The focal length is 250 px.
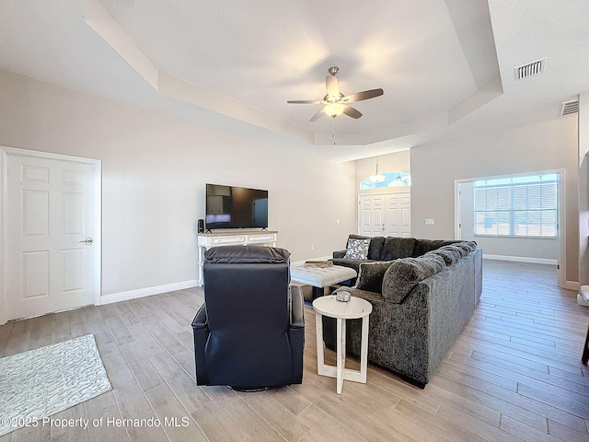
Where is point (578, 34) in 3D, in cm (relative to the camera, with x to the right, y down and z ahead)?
(274, -180, 238)

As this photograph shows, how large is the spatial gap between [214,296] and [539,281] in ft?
20.7

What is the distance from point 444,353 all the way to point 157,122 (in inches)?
196

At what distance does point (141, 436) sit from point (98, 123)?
395 centimetres

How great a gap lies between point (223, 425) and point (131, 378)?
972 millimetres

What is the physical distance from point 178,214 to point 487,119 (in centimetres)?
576

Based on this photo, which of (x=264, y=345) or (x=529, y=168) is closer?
(x=264, y=345)

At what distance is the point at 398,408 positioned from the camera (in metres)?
1.63

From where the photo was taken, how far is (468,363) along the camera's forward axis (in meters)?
2.16

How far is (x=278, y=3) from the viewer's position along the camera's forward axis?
7.38 ft

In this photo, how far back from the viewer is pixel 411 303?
186 centimetres

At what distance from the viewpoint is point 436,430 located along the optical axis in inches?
57.4

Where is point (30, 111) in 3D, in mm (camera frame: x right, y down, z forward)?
(-3292, -1362, 3078)

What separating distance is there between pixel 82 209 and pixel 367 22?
4.34 metres

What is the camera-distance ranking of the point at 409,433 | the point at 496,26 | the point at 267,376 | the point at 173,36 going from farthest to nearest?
the point at 173,36, the point at 496,26, the point at 267,376, the point at 409,433

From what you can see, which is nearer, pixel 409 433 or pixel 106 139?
pixel 409 433

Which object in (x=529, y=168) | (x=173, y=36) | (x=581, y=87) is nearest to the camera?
(x=173, y=36)

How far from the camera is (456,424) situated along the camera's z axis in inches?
58.9

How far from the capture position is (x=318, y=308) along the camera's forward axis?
183 cm

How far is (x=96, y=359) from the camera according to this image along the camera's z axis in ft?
7.26

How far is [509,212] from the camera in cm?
746

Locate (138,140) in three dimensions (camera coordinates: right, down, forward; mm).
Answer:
(-2506, -1294, 3961)
